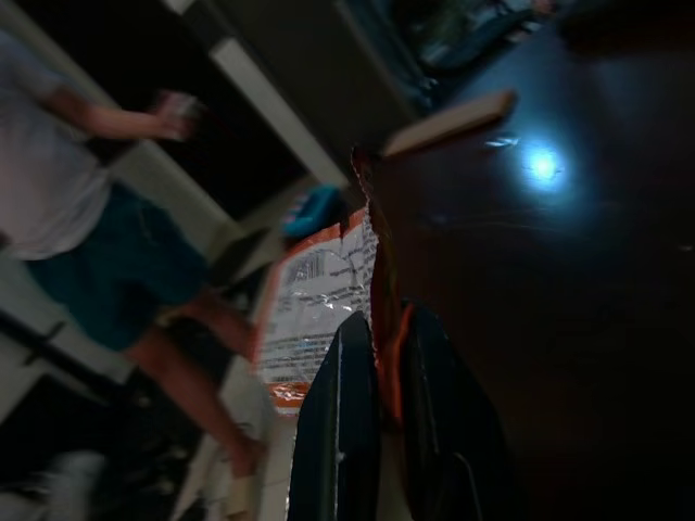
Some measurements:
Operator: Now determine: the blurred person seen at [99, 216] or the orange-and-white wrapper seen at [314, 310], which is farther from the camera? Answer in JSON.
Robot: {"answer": "blurred person"}
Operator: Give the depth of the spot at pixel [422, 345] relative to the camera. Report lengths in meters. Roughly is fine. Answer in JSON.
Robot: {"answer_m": 0.08}
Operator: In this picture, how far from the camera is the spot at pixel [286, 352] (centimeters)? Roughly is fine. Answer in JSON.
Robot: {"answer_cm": 14}
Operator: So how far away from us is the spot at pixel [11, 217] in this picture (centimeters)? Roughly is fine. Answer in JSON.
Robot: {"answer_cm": 94}
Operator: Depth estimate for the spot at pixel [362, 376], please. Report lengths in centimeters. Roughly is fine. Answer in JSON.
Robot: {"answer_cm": 8}
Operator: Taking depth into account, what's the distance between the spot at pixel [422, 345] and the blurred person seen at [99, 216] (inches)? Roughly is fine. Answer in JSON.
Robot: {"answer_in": 44}
